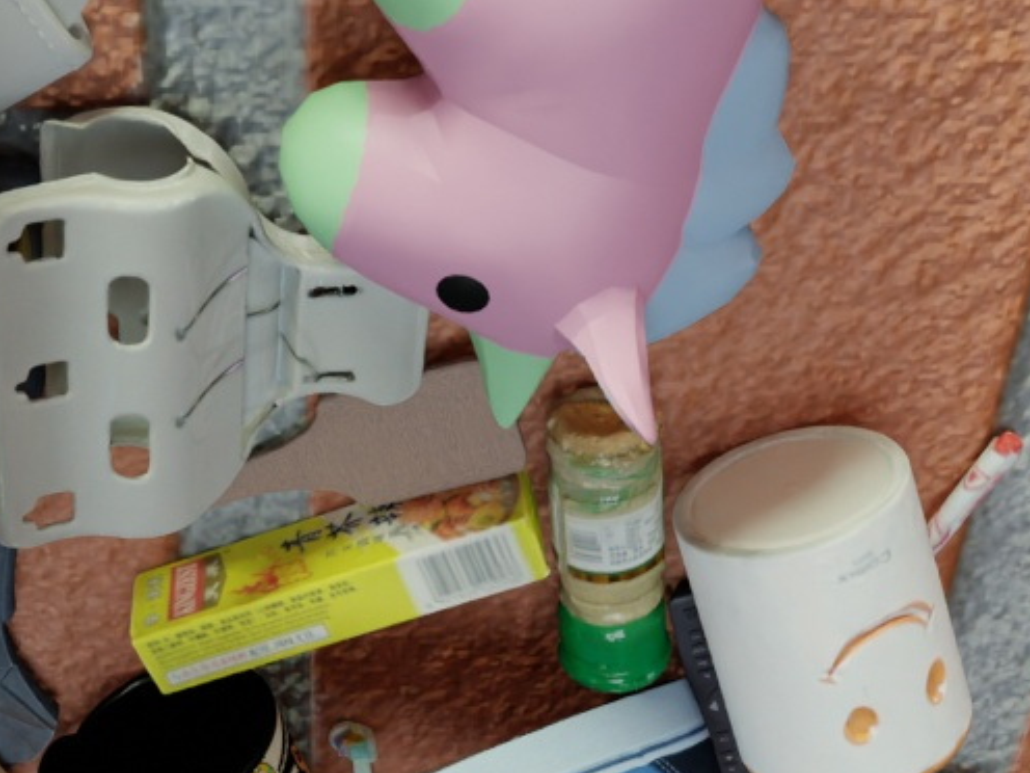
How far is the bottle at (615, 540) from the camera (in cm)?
66.7
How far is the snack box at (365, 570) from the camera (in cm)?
67.4
